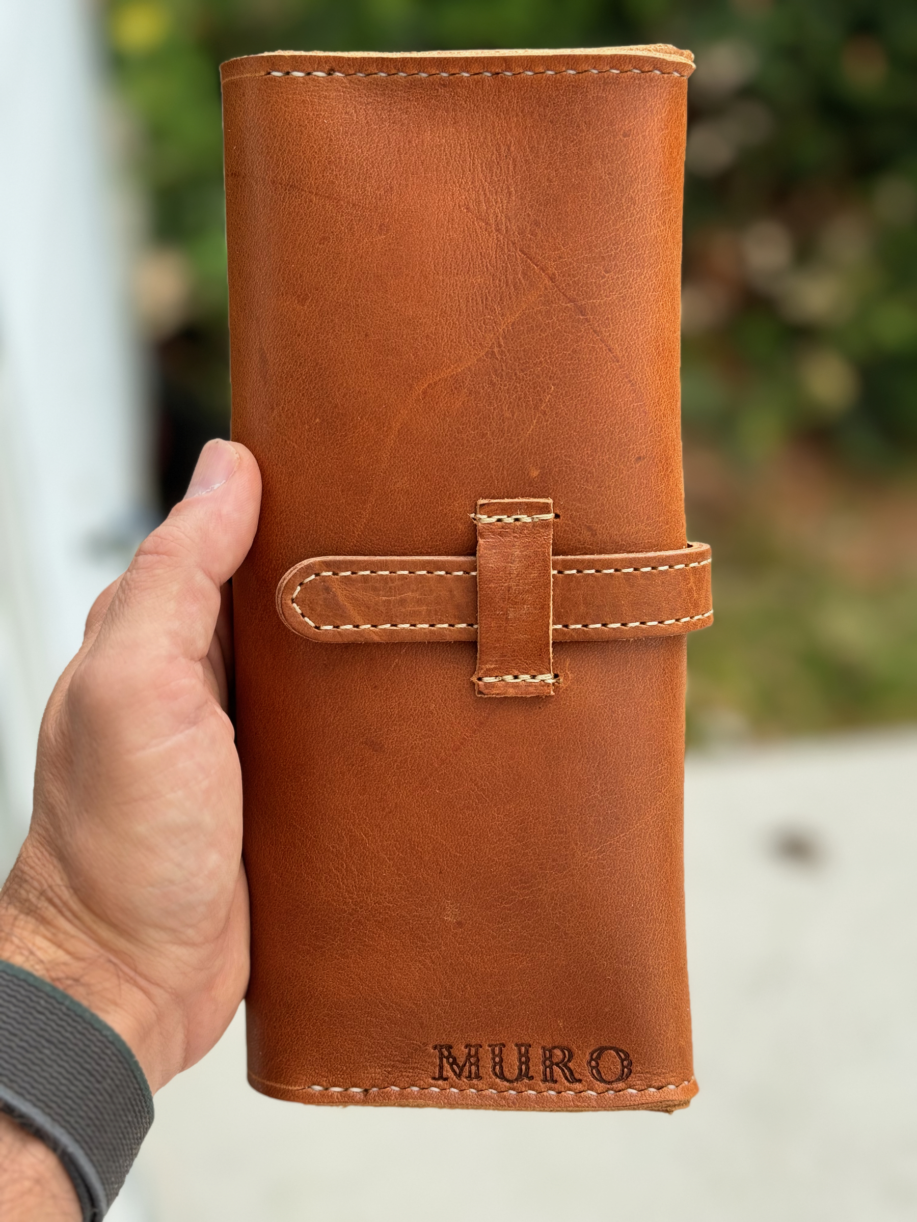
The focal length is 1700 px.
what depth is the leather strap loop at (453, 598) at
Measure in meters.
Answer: approx. 0.451 meters
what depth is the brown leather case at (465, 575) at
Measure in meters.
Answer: approx. 0.451 meters
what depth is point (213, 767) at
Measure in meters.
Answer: approx. 0.465 meters
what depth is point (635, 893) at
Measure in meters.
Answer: approx. 0.466 meters
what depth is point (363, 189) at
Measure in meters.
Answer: approx. 0.444 meters
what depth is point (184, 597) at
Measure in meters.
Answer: approx. 0.464 meters
